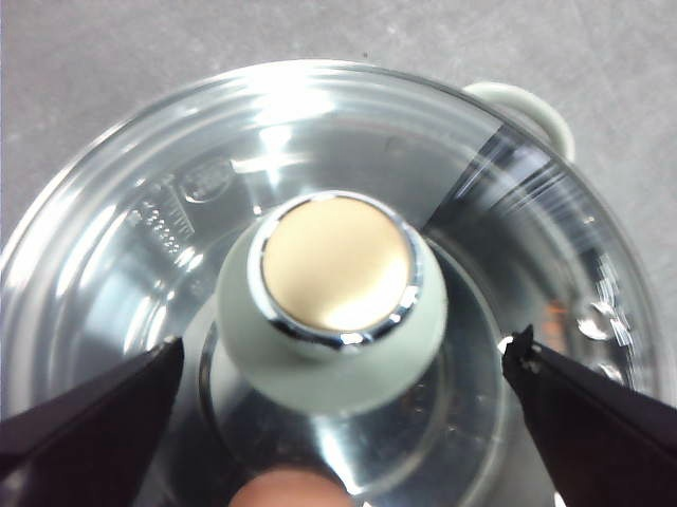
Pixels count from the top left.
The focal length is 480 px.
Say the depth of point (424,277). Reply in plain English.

Point (424,277) appears at a camera distance of 14.3 centimeters.

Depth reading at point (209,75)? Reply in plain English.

Point (209,75) sits 38.7 centimeters from the camera.

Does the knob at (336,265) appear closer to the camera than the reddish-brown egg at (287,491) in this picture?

Yes.

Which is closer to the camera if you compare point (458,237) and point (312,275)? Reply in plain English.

When point (458,237) and point (312,275) are compared by distance to the camera, the closer is point (312,275).

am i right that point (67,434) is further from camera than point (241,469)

No.

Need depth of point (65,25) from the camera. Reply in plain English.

From where the picture was taken, point (65,25) is about 41.1 centimeters away.

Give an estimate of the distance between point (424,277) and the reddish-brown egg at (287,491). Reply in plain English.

distance from point (424,277) to the reddish-brown egg at (287,491) is roughly 12.0 centimeters

